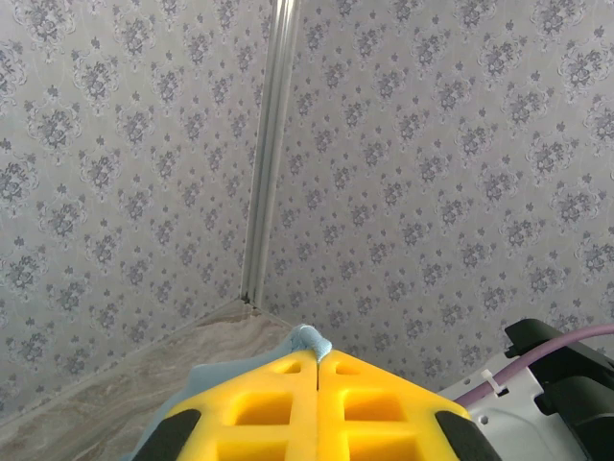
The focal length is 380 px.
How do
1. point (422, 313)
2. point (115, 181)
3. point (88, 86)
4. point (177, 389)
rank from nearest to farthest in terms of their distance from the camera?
point (88, 86) → point (115, 181) → point (177, 389) → point (422, 313)

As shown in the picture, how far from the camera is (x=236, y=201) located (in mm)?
846

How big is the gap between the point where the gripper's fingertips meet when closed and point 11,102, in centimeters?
53.4

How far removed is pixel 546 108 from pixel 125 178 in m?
0.67

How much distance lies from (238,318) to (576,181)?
70.5 cm

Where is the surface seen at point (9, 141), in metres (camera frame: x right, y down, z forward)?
(-0.368, -0.109, 0.452)

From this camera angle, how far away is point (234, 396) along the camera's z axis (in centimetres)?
6.9

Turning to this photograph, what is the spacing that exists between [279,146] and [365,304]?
39.9 centimetres

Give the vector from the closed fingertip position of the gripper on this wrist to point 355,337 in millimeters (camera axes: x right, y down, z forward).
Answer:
(99, 208, 768)

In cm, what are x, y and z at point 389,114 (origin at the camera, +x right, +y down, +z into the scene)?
(14.4, -21.7, 70.1)

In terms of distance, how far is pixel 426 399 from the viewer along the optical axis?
6.7 cm

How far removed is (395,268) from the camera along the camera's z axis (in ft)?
2.52

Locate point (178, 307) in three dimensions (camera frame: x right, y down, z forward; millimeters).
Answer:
(-283, 163, 800)

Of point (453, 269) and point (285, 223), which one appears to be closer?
point (453, 269)

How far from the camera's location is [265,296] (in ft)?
3.23

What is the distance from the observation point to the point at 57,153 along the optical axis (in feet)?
1.65

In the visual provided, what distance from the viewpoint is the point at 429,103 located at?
25.90 inches

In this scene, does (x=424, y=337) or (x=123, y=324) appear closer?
(x=123, y=324)

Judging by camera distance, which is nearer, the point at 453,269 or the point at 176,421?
the point at 176,421

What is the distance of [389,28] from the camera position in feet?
2.18

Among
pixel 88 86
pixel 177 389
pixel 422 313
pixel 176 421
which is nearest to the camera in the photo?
pixel 176 421

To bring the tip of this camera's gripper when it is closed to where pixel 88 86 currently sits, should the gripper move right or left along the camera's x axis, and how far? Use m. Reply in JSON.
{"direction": "left", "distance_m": 0.305}

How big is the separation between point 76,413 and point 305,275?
50.6 centimetres

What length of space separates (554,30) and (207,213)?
0.67m

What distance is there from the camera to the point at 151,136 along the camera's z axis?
0.61m

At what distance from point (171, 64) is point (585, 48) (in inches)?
24.40

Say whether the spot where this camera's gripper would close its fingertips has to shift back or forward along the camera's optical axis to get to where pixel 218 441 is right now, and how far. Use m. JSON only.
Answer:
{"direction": "back", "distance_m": 0.036}
